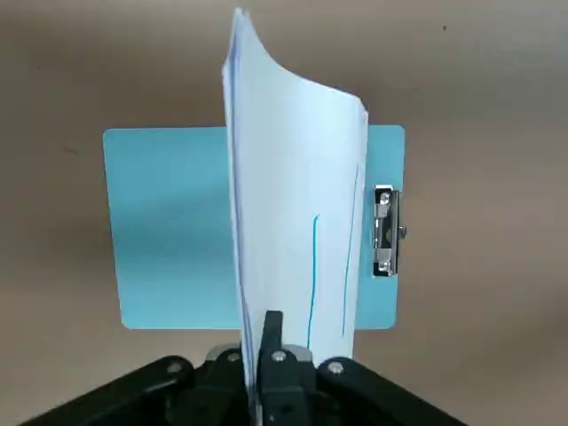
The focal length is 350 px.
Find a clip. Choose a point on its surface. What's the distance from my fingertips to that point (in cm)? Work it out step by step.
Where the fingertips would meet: at (267, 329), depth ≈ 15.6 cm
Clip: at (383, 232), depth ≈ 36.5 cm
Forward = object depth − fingertip depth = 36.5 − 15.6 = 20.9 cm
Right of the fingertips ≈ 11.2 cm
Down from the fingertips ≈ -3.5 cm
Total distance = √(forward² + right² + down²) = √(20.9² + 11.2² + (-3.5)²) = 24.0 cm
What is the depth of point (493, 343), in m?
0.389
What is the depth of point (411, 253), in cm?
37.3
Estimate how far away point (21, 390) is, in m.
0.408
